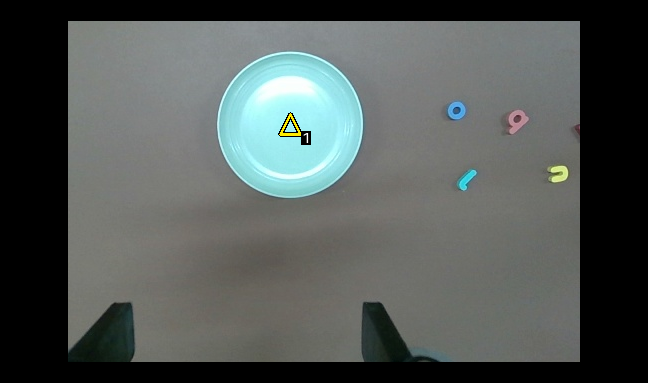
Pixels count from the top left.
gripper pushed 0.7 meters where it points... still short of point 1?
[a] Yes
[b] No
b
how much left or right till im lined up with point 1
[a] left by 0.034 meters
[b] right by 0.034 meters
b
